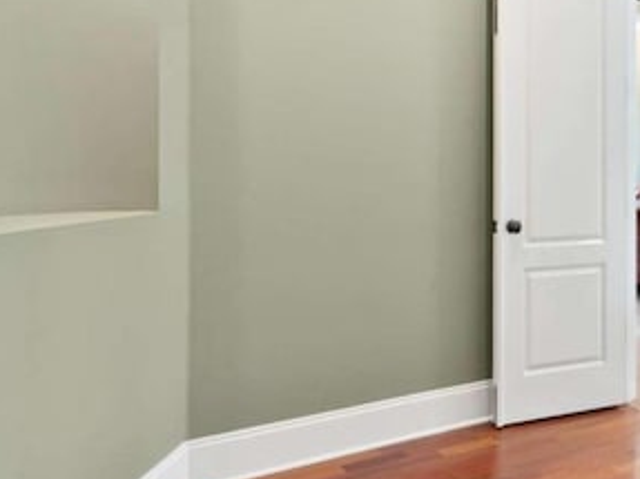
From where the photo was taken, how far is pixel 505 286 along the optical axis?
8.45 feet

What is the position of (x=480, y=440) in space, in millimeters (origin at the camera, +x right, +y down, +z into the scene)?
(686, 848, 2537)

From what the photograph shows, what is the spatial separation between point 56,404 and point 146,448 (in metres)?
0.47

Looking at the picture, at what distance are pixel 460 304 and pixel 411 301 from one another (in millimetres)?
263

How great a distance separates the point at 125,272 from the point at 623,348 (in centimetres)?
239

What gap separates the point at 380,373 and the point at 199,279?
0.89m

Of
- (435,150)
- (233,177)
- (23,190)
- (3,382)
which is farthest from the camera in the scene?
(435,150)

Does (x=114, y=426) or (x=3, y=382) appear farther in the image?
(x=114, y=426)

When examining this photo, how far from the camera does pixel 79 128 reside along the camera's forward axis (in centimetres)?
180

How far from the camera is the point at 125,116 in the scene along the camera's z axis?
1.83m

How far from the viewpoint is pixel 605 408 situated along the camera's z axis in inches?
112

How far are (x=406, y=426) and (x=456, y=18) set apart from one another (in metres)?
1.80

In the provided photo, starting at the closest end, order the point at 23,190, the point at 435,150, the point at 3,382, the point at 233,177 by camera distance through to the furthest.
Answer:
the point at 3,382, the point at 23,190, the point at 233,177, the point at 435,150

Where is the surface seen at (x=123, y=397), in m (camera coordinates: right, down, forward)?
(-0.59, 0.47, 1.75)

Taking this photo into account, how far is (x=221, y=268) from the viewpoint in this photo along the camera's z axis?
2132mm

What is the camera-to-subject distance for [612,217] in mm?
2765

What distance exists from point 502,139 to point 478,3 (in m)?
0.63

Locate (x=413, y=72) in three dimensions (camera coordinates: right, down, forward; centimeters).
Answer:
(40, -73, 241)

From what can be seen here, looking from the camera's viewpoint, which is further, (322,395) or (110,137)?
(322,395)

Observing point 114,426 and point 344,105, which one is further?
point 344,105

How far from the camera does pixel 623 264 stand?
2810 mm

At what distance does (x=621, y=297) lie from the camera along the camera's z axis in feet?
9.23

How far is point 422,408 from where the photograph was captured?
2558mm
